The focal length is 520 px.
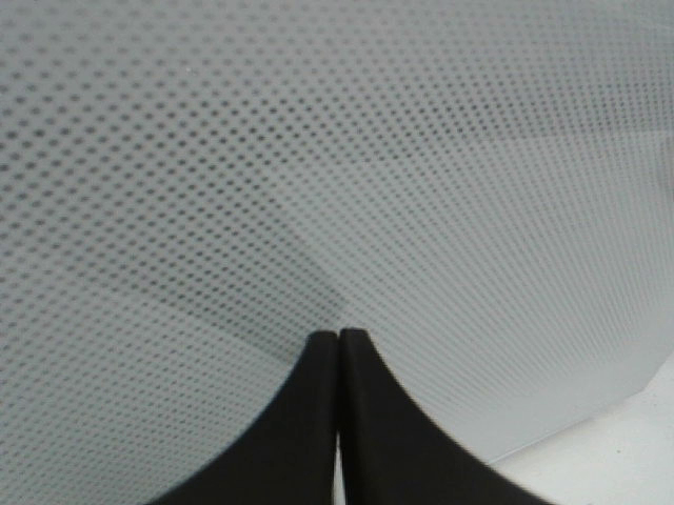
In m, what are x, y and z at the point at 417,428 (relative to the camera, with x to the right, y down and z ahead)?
(0.012, 0.029, 0.077)

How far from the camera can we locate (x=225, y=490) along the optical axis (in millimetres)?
61

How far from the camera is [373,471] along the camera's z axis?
0.065 metres

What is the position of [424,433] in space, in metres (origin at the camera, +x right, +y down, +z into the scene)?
(0.013, 0.030, 0.076)

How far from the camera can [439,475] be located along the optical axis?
65 mm

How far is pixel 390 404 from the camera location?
0.084 m

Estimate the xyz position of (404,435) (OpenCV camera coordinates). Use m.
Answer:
(0.010, 0.030, 0.075)

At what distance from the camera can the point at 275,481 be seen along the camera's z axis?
63 millimetres

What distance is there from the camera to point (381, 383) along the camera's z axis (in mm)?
91

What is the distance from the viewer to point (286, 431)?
0.249ft

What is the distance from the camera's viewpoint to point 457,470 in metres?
0.066

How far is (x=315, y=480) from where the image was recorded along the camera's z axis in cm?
6.3
